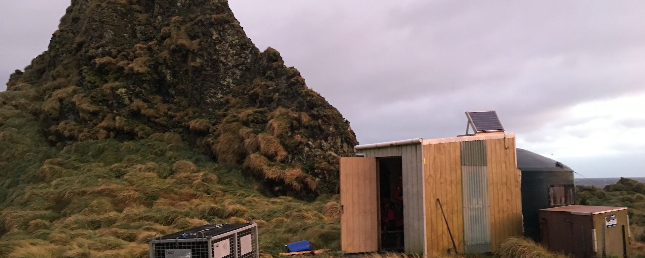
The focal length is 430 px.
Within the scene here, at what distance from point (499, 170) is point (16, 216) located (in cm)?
1404

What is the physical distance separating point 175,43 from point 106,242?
16509 mm

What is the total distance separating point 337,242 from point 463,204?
311 centimetres

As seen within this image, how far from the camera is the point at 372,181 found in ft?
32.6

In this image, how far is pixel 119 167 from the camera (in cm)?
1833

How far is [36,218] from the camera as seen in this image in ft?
43.5

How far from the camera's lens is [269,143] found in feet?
59.9

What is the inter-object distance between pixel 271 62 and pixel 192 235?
56.6 feet

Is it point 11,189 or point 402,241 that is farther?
point 11,189

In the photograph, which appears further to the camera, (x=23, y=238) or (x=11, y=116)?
(x=11, y=116)

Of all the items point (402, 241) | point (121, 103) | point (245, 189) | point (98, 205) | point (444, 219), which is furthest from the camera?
point (121, 103)

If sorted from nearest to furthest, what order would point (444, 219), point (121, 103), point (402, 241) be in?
point (444, 219) → point (402, 241) → point (121, 103)

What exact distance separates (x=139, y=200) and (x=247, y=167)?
5.01 m

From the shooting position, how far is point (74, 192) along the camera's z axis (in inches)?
582

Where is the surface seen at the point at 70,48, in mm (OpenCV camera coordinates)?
(-15185, -4846, 25672)

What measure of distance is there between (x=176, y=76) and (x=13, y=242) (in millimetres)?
15588

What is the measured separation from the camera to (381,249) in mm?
9898

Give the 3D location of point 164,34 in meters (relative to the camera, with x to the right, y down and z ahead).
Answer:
(-9.21, -5.53, 24.84)

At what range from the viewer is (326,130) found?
19.3 m

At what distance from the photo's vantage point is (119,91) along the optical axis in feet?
74.2

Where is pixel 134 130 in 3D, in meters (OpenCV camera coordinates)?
(-9.65, 0.09, 21.89)

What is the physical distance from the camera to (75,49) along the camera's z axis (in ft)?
82.4

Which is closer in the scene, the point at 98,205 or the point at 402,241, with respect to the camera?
the point at 402,241
